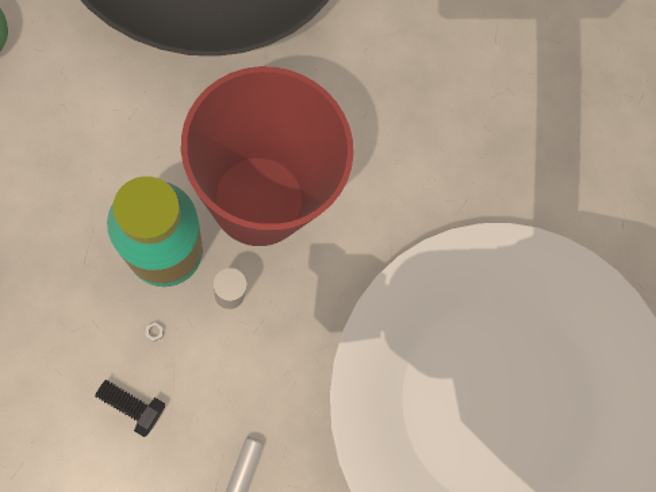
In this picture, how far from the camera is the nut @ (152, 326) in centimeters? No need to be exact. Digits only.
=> 38
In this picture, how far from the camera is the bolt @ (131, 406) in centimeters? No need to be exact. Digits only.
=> 37
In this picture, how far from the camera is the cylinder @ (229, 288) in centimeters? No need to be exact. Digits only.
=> 36
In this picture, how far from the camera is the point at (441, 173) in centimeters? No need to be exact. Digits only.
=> 44
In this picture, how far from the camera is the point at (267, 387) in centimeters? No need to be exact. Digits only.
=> 39
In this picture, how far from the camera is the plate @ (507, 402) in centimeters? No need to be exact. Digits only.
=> 41
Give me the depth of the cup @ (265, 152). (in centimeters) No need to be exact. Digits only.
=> 41
